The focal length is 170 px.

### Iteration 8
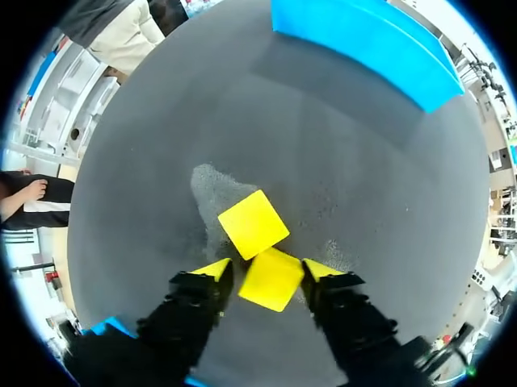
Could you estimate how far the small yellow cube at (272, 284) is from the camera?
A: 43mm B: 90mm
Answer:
B: 90mm

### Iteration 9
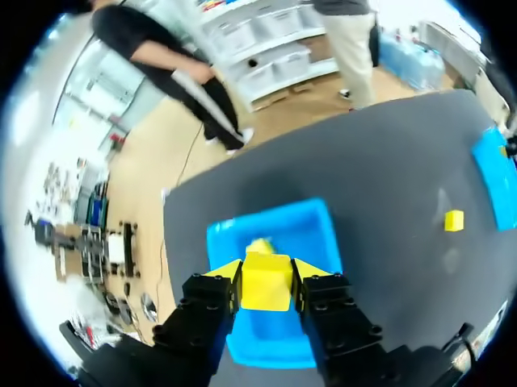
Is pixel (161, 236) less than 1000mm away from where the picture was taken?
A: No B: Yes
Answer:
A: No
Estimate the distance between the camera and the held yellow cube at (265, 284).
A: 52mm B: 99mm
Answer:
B: 99mm
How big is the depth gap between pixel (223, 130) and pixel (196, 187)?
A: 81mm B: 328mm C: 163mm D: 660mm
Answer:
D: 660mm
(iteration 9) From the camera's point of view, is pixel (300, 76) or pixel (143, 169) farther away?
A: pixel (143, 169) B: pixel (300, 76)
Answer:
A: pixel (143, 169)
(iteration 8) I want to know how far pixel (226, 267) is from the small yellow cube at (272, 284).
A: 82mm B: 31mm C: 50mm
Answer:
B: 31mm
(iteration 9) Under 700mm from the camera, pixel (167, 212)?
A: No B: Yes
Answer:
B: Yes
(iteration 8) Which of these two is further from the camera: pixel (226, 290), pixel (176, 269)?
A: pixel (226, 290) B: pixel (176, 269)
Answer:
B: pixel (176, 269)
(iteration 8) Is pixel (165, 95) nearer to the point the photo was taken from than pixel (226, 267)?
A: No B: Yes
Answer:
A: No
